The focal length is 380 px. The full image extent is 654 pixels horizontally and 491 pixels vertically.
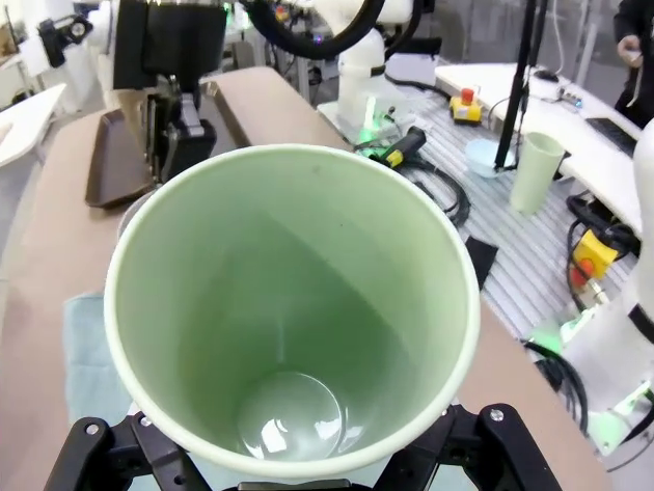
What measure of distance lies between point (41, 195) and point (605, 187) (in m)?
1.21

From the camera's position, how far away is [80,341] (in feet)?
1.11

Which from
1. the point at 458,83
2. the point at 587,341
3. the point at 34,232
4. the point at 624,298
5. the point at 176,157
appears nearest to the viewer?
the point at 176,157

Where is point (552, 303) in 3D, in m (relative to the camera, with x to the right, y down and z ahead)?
(0.391, 0.098, 0.567)

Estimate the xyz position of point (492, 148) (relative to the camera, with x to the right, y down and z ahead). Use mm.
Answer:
(387, -226, 805)

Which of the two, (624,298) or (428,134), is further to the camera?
(428,134)

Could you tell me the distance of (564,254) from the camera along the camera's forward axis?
64.5cm

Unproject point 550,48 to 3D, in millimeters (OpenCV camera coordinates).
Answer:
(1783, -1571, 2336)

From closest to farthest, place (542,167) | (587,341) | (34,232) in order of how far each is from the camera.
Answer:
(587,341), (34,232), (542,167)

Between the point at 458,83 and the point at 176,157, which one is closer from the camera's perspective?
the point at 176,157

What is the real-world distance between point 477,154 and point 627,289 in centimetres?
52.5

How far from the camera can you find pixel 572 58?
2.20m

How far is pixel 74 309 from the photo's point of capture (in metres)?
0.36

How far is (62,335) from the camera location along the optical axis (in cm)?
36.7

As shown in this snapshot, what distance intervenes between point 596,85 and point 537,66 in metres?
1.54

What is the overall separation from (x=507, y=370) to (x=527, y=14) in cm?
55.5

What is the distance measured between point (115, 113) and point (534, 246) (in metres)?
0.95

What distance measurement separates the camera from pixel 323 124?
68.9cm

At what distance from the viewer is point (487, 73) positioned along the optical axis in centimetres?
115.1

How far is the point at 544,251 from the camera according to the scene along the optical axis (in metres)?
0.65

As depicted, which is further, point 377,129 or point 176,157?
point 377,129

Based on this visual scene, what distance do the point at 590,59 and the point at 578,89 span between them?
1.61 m

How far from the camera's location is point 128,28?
18.4 centimetres
